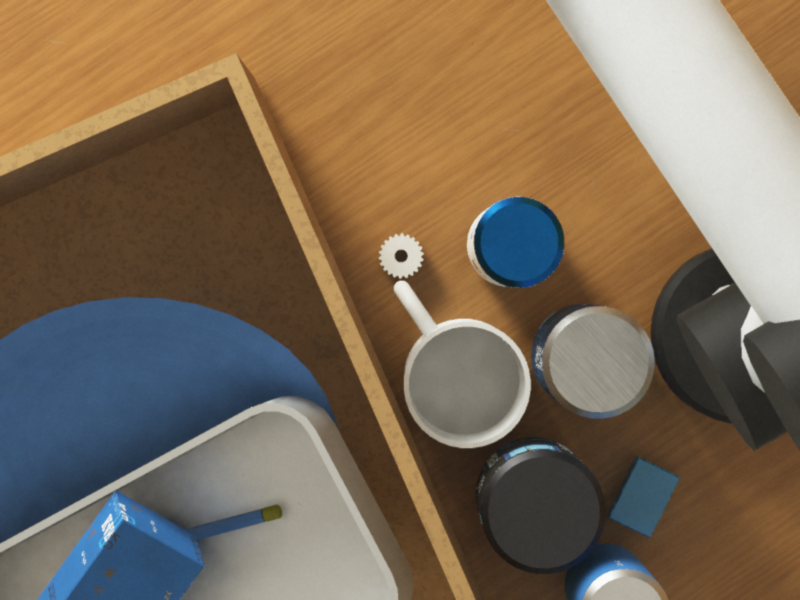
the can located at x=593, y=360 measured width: 0.06 metres.
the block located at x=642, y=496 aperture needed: 0.03 metres.
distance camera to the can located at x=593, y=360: 1.35 metres.
